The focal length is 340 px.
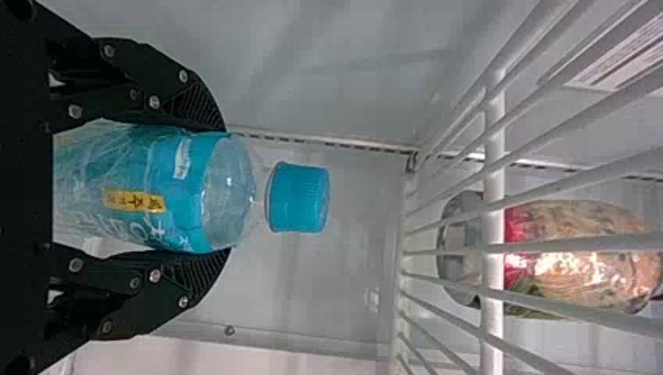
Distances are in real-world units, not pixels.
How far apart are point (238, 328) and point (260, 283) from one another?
0.152ft

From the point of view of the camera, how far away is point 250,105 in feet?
0.858

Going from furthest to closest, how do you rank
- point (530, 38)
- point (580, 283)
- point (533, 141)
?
1. point (580, 283)
2. point (530, 38)
3. point (533, 141)

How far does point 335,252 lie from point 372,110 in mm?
150

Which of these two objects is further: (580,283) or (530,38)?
(580,283)

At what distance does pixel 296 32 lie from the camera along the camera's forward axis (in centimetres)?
16.7

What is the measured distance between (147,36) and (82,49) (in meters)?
0.089

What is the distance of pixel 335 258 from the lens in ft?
1.090

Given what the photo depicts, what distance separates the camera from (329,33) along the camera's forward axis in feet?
0.545

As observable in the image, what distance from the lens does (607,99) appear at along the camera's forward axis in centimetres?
8.1

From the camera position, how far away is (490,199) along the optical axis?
145mm

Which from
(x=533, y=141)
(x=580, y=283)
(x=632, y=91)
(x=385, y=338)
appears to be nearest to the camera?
(x=632, y=91)

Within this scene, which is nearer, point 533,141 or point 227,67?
point 533,141

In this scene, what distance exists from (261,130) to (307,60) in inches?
5.22

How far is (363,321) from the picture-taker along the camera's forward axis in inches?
12.67

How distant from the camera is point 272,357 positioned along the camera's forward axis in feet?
0.976

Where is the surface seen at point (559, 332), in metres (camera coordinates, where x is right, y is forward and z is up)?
(0.215, 0.326, -0.142)

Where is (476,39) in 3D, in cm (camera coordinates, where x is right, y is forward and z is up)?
(6.5, 15.8, 6.9)

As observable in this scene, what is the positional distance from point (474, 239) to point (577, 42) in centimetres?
10.0

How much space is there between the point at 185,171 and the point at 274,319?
0.748 feet

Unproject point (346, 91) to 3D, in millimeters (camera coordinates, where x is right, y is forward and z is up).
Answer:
(6, 223, 62)

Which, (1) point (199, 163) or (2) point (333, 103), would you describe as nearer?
(1) point (199, 163)

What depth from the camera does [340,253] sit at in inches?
13.10
